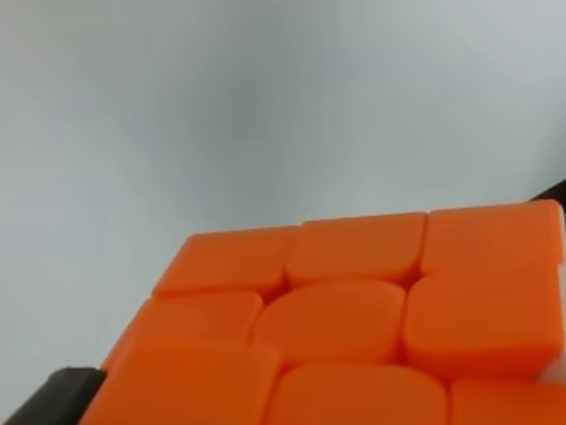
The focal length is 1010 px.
What's the z-distance of the cube @ [354, 331] from the camera? Roughly is fine. Answer in a sentence. Write "N/A" for anything that's not in the picture. I'd say 4in.
How far does the camera sit from the spot at [427, 122]? Roughly is fine. Tell me briefly. 19in.
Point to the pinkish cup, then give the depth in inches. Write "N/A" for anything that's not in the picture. N/A
